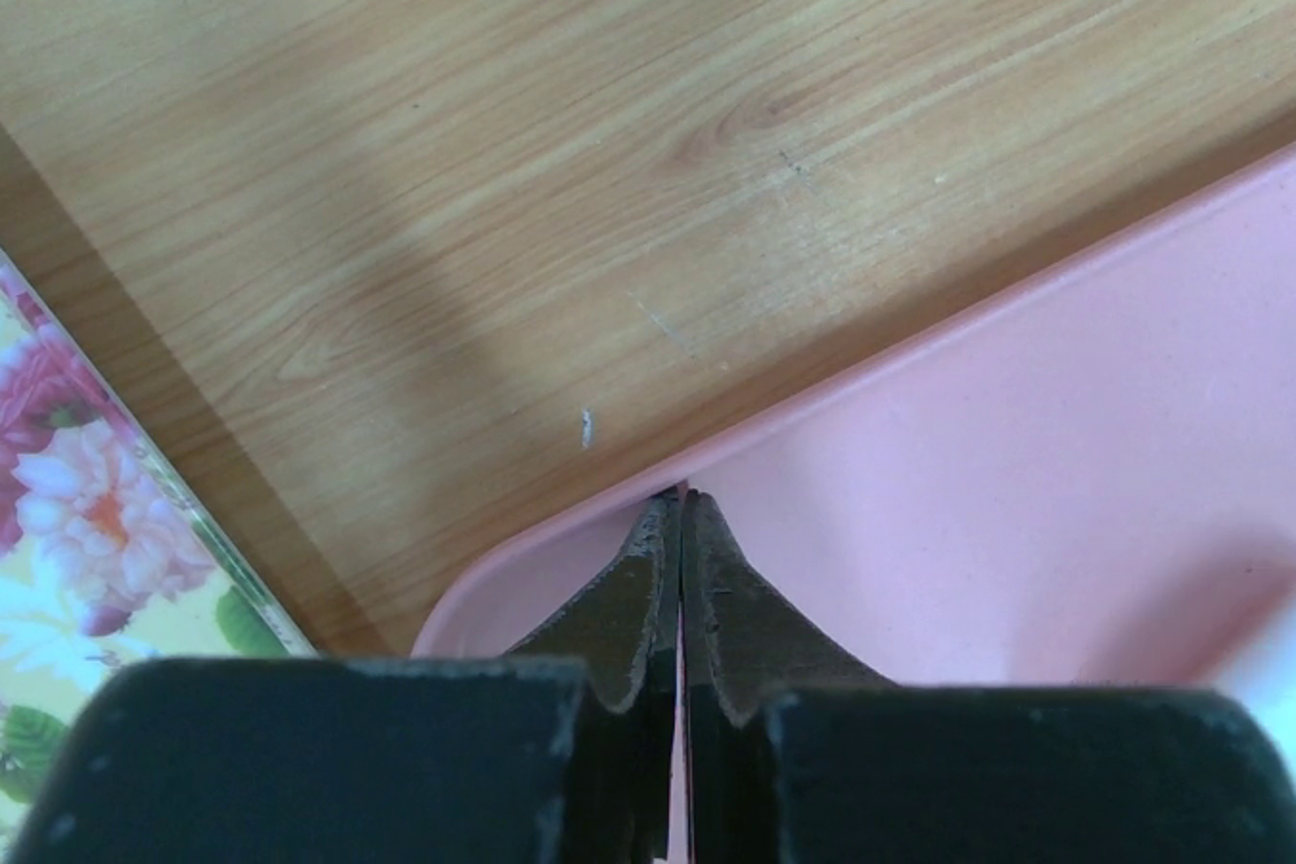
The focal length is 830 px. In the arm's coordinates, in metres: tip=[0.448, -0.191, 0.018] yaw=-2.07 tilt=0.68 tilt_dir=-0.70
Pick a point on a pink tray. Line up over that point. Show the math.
Pink tray: pixel (1180, 432)
Going straight down, the gripper lands at: (678, 499)
Offset right in the picture: about 0.106 m
Offset up in the picture: about 0.009 m
Picture right, in the arm's axes = (cos(yaw), sin(yaw)) = (cos(-2.07), sin(-2.07)) = (-0.479, -0.878)
Picture up, in the arm's axes = (-sin(yaw), cos(yaw)) = (0.878, -0.479)
Move = offset right * picture right + offset up * picture up = 0.106 * (-0.479, -0.878) + 0.009 * (0.878, -0.479) = (-0.043, -0.097) m
New position = tip + move = (0.448, -0.191) + (-0.043, -0.097) = (0.405, -0.288) m
Length of the move = sqrt((-0.043)^2 + (-0.097)^2) = 0.106 m
Lined up before moving (within 0.02 m)? 0.106 >= 0.02, so no
